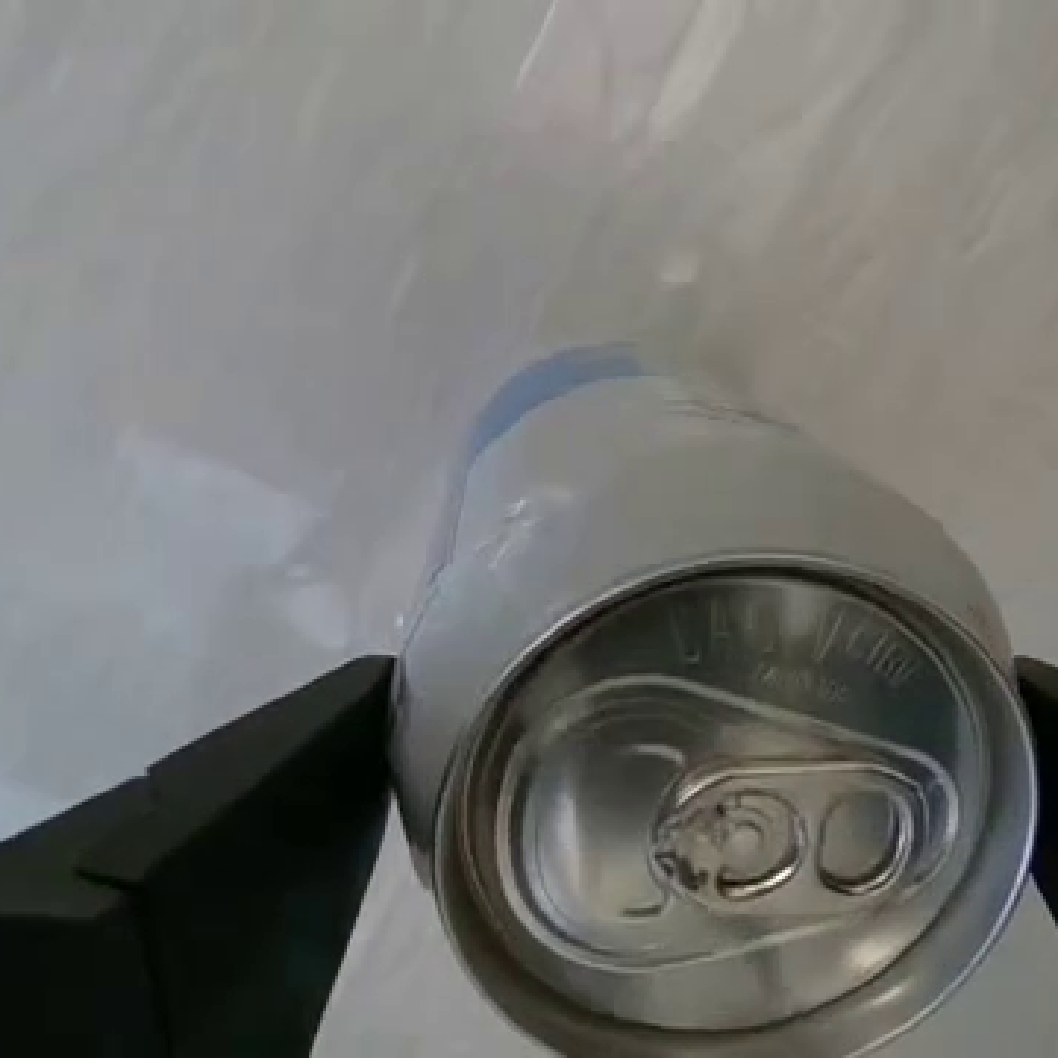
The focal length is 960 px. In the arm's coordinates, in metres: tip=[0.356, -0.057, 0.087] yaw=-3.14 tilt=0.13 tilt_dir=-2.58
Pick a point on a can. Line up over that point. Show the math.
Can: at (715, 780)
Spot straight below the gripper: (709, 704)
Gap right in the image ≈ -0.004 m
Gap up in the image ≈ 0.003 m
Image right, in the arm's axes = (cos(yaw), sin(yaw)) = (cos(-3.14), sin(-3.14)) = (-1.000, -0.002)
Image up, in the arm's axes = (-sin(yaw), cos(yaw)) = (0.002, -1.000)
Move = gap right * image right + gap up * image up = -0.004 * (-1.000, -0.002) + 0.003 * (0.002, -1.000) = (0.004, -0.003) m
Target = tip + move = (0.356, -0.057) + (0.004, -0.003) = (0.360, -0.060) m
Length of the move = sqrt(0.004^2 + (-0.003)^2) = 0.005 m
Lined up before moving (within 0.02 m)? 0.005 < 0.02, so yes
